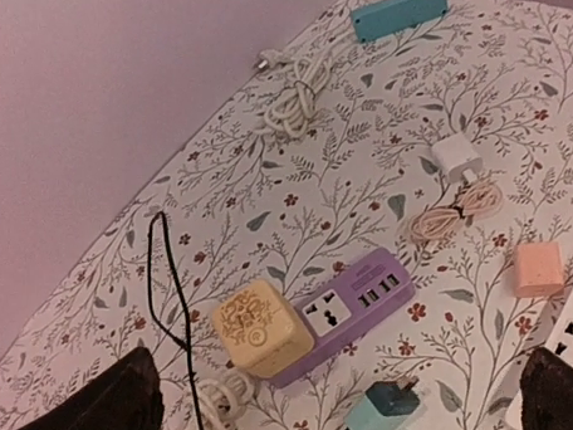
Which side edge of the frame is the pink charger closest to: left or right?
[A] left
[B] right
-> [B]
Pushed sideways the short way to the frame's border, which border does the pink charger hit, left or right?
[A] right
[B] left
-> [A]
If this photo were mirrored side-to-side, on which side of centre would the purple power strip be: right or left?
[A] right
[B] left
-> [B]
Suppose two copies of the purple power strip slid sideways at the same speed in opposite directions. Which way, right or left, is the one that exits the photo first going?
[A] left
[B] right
-> [B]
